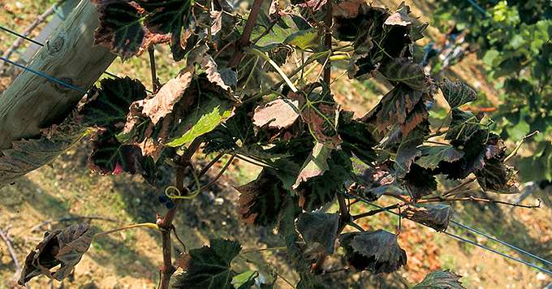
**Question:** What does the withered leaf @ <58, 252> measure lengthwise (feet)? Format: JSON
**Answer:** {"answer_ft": 0.4}

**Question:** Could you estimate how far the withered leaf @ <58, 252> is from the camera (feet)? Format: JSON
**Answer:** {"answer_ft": 4.3}

